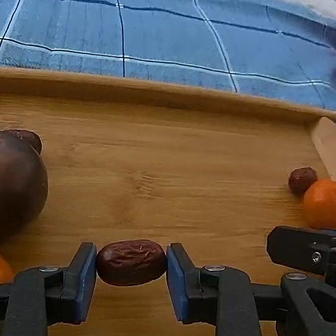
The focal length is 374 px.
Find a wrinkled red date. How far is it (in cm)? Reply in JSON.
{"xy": [132, 269], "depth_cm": 14.3}
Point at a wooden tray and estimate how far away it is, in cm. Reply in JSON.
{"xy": [135, 87], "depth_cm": 27.2}
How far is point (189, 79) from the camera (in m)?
0.326
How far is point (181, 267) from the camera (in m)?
0.116
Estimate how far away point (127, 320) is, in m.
0.177
